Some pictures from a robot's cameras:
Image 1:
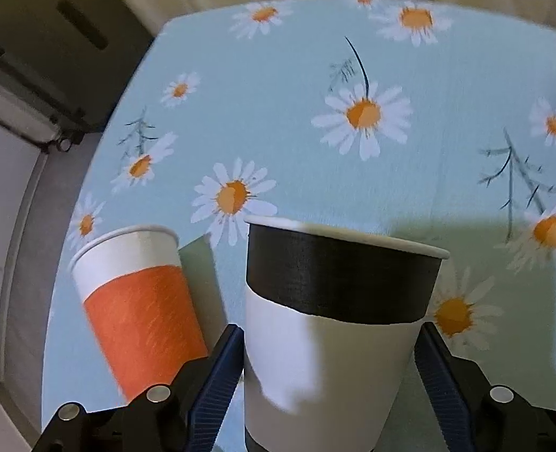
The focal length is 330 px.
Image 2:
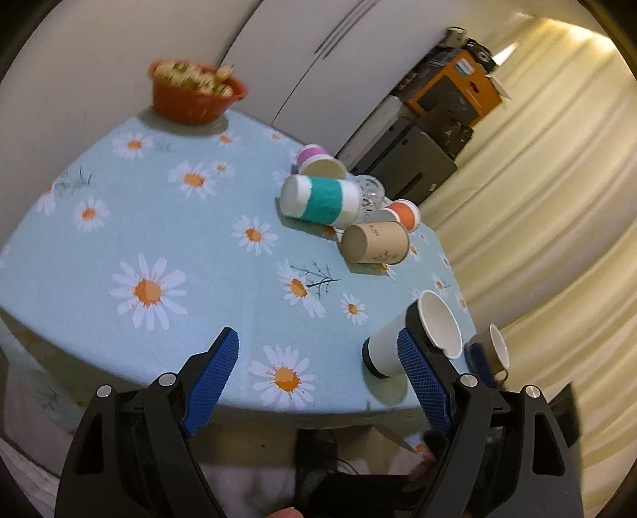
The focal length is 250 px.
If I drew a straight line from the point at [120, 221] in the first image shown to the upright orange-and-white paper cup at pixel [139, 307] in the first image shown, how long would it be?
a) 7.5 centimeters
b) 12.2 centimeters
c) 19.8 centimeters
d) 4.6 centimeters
b
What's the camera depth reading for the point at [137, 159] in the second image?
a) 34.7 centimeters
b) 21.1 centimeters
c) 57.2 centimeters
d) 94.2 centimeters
b
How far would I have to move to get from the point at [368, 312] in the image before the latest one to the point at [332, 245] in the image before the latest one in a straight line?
2.1 centimeters
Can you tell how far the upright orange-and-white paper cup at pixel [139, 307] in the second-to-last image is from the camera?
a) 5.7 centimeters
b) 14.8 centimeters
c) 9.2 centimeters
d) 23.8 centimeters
b
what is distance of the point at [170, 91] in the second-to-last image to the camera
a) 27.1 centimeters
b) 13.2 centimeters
a
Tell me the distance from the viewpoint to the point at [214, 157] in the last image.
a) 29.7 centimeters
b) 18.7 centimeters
a
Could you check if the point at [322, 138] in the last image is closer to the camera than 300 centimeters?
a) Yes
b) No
a
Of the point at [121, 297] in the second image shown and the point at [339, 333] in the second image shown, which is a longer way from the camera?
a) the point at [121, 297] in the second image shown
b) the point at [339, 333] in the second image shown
b
